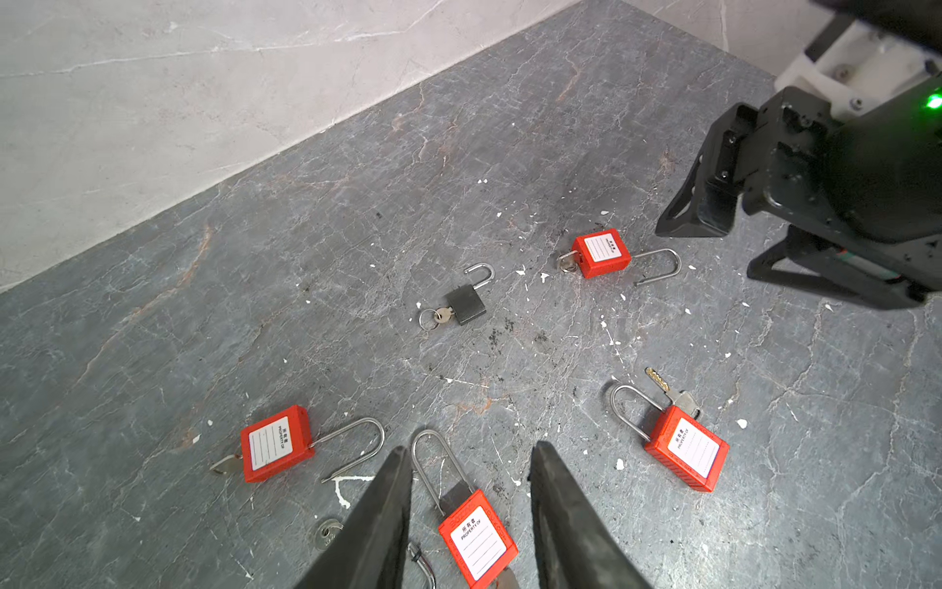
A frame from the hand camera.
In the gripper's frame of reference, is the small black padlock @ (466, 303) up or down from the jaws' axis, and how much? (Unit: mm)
Go 77 millimetres down.
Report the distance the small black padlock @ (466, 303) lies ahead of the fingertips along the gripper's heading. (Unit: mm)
About 217 millimetres along the axis.
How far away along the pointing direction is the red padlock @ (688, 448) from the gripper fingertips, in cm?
Looks like 10.8 centimetres.
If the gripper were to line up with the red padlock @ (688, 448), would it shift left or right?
Should be right.
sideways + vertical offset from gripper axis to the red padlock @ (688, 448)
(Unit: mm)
Shift 169 millimetres right and 134 millimetres down.
